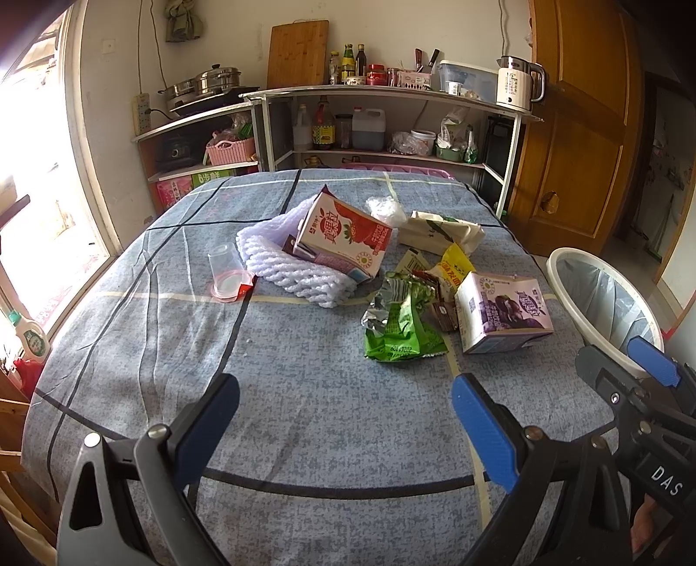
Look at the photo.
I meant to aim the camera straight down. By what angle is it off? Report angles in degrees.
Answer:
50
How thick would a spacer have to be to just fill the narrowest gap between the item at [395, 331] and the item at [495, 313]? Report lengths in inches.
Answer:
0.5
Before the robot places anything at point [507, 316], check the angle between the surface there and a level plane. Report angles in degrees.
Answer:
13
